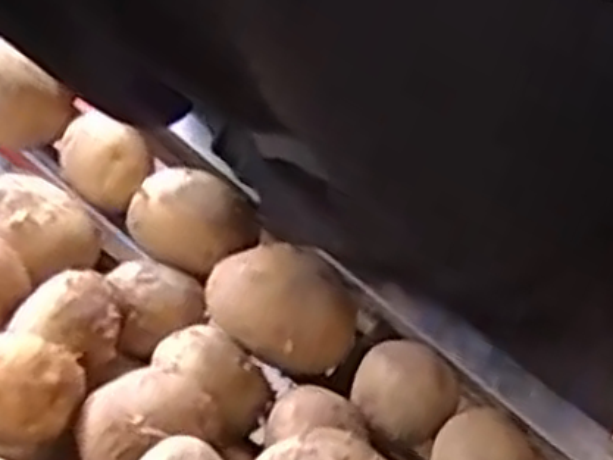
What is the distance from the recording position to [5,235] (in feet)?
1.998

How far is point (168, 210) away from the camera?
1.992 feet

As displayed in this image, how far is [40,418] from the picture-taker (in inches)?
20.19

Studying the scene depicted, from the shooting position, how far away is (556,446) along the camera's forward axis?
1.758 feet

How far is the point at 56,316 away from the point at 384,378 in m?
0.175

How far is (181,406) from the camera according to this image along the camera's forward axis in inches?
20.47

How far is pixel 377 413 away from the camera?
556mm

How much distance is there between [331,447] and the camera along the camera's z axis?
493 mm

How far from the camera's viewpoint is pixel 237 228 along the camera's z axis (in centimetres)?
61.7

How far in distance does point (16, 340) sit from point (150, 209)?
119 millimetres

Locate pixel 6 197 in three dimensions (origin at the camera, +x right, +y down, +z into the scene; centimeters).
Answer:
(-17.0, -1.7, 63.4)

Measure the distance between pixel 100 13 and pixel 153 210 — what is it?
0.970 ft

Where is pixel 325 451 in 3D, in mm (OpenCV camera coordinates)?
(9, 109, 492)

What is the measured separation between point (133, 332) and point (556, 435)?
0.246 metres

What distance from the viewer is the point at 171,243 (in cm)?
61.6

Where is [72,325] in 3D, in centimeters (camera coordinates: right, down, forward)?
(-12.1, 5.2, 56.3)

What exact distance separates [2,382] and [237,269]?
14.0 cm

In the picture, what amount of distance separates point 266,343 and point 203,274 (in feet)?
0.236
